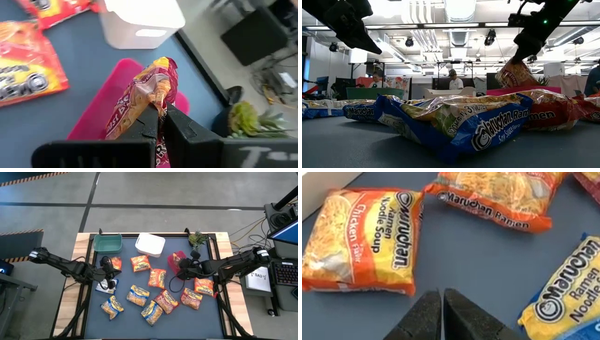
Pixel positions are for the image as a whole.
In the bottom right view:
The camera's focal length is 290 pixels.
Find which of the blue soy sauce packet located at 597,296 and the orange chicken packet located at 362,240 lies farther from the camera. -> The orange chicken packet.
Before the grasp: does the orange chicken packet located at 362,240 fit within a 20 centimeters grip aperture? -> Yes.
